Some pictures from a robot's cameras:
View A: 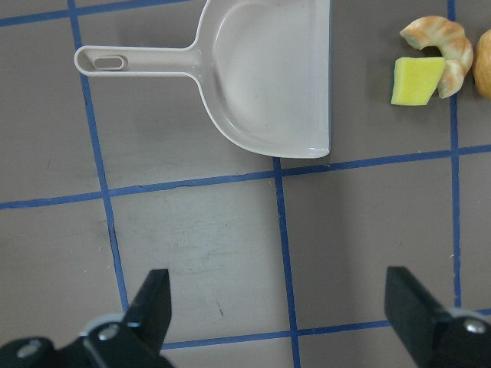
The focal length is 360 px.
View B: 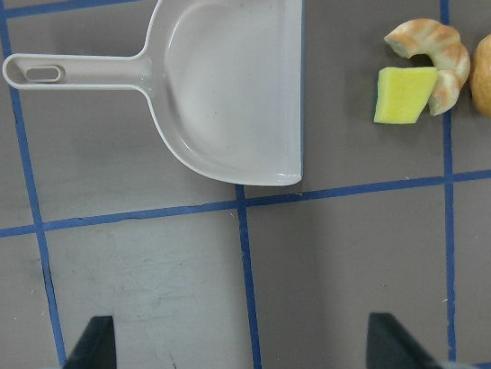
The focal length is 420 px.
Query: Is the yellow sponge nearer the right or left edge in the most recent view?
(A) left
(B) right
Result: (B) right
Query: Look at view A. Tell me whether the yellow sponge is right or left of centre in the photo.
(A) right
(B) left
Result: (A) right
